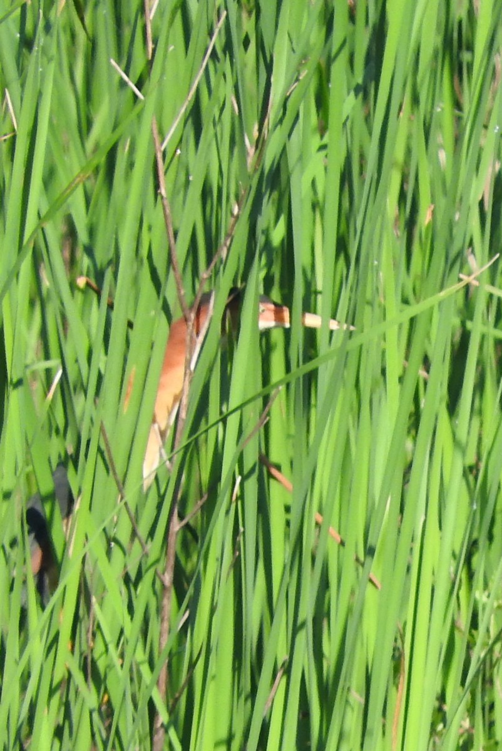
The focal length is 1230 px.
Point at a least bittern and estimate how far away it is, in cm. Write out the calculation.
Pixel: (177, 365)
Edge pixels: (143, 484), (268, 298)
Size in pixels = √((268 − 143)² + (484 − 298)²) = 224 px
True size ≈ 15.6 cm
Distance from the camera = focal length × true size ÷ size in pixels = 1230 × 15.6 ÷ 224 = 85.7 cm
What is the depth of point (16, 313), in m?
0.702
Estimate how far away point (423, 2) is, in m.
0.679
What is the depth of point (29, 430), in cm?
71.0
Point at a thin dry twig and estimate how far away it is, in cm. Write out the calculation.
Pixel: (123, 494)
Edge pixels: (101, 424), (161, 579)
Size in pixels = √((161 − 101)² + (579 − 424)²) = 166 px
True size ≈ 9.5 cm
Distance from the camera = focal length × true size ÷ size in pixels = 1230 × 9.5 ÷ 166 = 70.4 cm
